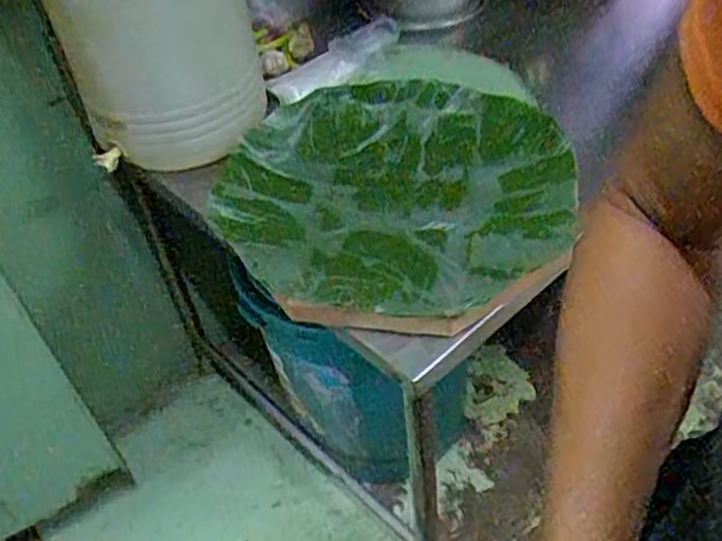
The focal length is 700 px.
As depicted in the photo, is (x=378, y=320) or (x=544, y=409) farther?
(x=544, y=409)

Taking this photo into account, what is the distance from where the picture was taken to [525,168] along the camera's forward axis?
938 millimetres

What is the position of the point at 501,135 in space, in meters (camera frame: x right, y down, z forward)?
(0.201, -0.193, 0.996)

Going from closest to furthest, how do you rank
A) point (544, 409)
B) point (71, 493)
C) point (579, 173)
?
point (579, 173), point (71, 493), point (544, 409)

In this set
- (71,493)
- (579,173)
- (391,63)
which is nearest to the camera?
(579,173)

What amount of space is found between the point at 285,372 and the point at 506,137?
0.555m

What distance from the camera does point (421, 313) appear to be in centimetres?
76.3

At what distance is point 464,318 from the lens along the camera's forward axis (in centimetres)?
78.3

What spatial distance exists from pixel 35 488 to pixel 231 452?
0.399m

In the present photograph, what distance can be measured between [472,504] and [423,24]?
0.915 meters

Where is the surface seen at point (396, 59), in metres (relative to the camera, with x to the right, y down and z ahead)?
(0.056, -0.339, 1.122)

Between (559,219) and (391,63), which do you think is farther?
(391,63)

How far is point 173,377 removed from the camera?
4.922 ft

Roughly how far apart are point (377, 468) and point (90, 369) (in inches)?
23.15

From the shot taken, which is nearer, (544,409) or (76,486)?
(76,486)

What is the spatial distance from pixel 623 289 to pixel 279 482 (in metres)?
1.224

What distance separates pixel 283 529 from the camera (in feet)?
4.582

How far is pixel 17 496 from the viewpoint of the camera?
125.5cm

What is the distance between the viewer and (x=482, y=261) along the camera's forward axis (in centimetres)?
82.0

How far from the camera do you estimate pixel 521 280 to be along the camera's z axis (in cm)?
80.2

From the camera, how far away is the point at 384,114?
102.8cm

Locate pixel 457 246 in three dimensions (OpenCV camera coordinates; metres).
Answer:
(0.118, -0.030, 0.853)

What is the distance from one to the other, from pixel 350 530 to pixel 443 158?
79.5 centimetres
